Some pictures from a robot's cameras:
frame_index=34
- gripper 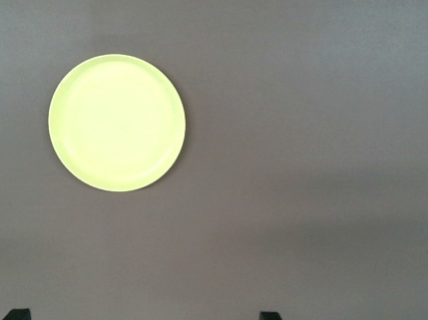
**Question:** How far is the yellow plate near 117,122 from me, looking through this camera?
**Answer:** about 534 mm

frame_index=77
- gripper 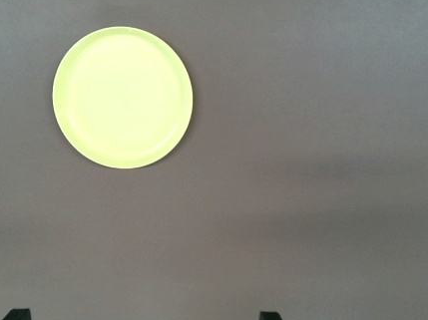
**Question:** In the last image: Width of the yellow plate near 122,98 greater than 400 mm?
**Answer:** no

